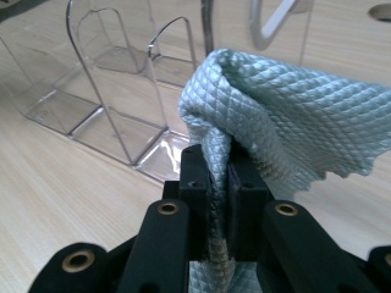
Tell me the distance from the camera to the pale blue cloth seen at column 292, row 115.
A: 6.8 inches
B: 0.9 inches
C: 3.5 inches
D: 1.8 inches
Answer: C
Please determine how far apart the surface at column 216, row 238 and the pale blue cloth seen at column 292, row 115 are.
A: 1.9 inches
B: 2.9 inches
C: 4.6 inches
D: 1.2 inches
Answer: A
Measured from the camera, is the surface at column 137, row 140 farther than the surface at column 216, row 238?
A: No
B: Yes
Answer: B
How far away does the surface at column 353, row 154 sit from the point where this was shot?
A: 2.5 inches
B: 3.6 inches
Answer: B
